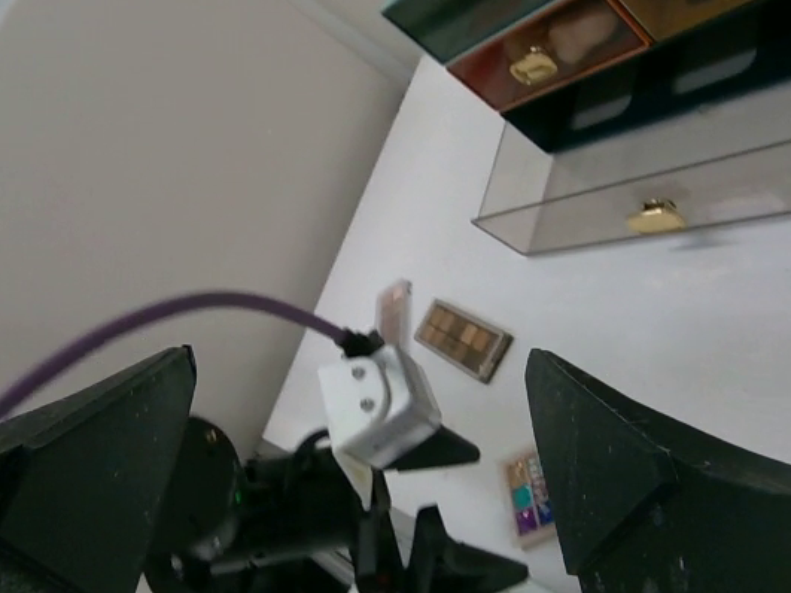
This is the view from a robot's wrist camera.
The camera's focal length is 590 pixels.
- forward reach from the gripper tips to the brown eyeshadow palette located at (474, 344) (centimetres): 24.2
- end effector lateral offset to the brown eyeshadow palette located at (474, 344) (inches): 3.8 right
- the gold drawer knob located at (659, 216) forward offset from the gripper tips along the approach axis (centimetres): 22.5
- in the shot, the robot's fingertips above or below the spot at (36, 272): below
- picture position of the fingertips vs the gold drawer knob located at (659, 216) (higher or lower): lower
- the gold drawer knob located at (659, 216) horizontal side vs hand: right
